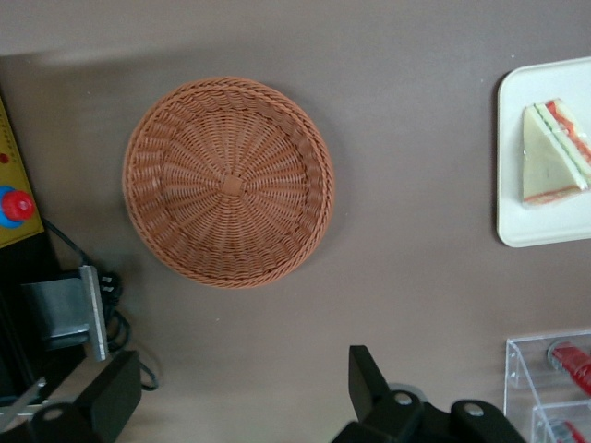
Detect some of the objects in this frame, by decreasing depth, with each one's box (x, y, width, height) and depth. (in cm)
1. clear acrylic box: [503, 330, 88, 113]; 64.2 cm
2. white rectangular tray: [497, 57, 94, 190]; 55.8 cm
3. round wicker basket: [123, 78, 211, 210]; 53.2 cm
4. yellow control box: [0, 100, 43, 148]; 48.6 cm
5. sandwich: [523, 99, 68, 106]; 47.6 cm

